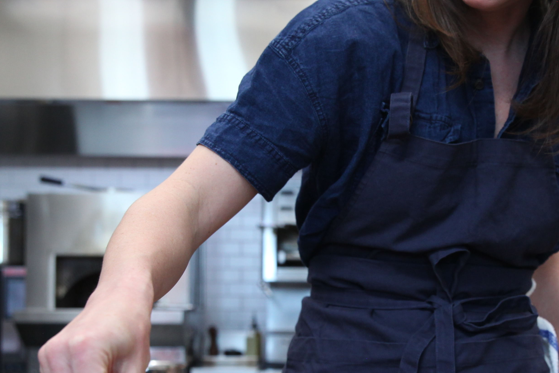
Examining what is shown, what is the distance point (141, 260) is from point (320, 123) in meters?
0.39

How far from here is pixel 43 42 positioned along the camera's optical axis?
13.7ft

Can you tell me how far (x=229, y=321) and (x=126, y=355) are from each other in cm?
441

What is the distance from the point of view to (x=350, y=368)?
3.79ft

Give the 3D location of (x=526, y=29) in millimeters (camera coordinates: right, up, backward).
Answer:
(378, 238, -1330)

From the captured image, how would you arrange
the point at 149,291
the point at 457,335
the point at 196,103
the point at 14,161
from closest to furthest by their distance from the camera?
the point at 149,291
the point at 457,335
the point at 196,103
the point at 14,161

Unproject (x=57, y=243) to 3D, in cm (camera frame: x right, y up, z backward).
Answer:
(-111, -29, -447)

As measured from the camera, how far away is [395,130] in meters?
1.18

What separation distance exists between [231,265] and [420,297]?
13.0ft

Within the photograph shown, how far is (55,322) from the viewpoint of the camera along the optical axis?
4.26m

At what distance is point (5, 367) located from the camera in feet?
14.1

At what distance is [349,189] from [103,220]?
3.41m

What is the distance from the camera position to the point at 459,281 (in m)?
1.18

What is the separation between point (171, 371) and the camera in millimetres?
2500

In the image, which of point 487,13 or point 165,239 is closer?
point 165,239

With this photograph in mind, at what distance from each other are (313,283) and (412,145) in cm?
25

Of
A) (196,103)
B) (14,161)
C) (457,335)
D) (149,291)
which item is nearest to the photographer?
(149,291)

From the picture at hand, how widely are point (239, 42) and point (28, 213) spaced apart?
1.39 metres

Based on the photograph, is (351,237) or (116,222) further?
(116,222)

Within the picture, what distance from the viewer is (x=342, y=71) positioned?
1.16 meters

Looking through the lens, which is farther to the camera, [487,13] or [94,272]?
[94,272]

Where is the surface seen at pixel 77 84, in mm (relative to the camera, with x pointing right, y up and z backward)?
(-919, 457, -4154)

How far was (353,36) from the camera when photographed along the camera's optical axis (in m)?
1.16
